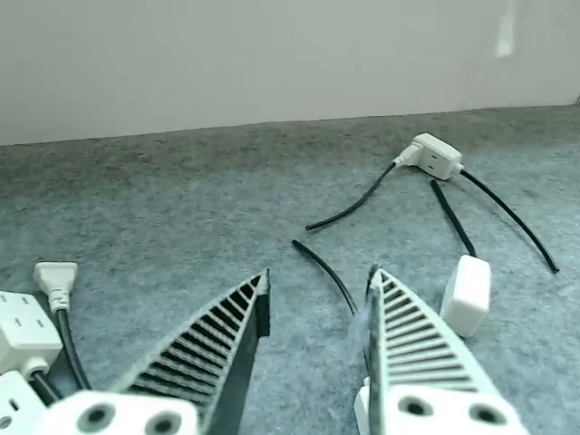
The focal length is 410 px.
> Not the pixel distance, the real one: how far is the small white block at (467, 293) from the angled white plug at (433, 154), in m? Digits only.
0.197
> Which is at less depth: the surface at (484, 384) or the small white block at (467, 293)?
surface at (484, 384)
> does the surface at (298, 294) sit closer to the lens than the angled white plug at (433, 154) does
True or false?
True.
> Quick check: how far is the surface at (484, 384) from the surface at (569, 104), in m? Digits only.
0.702
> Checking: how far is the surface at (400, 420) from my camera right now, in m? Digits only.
0.071
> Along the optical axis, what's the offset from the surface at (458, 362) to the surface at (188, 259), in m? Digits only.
0.194
